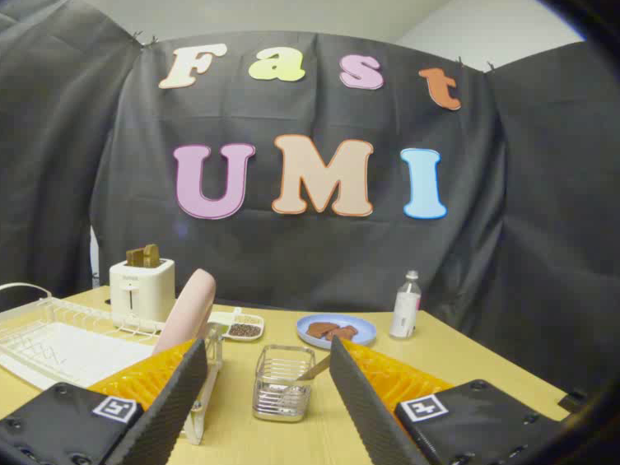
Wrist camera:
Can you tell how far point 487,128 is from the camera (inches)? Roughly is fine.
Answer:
40 inches.
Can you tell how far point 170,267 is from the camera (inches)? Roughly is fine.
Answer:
24 inches.
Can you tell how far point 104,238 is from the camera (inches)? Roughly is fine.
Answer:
31 inches.
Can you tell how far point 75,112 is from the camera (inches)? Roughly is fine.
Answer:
24 inches.
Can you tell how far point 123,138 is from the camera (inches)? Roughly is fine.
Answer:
32 inches.
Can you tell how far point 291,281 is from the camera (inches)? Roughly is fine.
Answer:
39 inches.
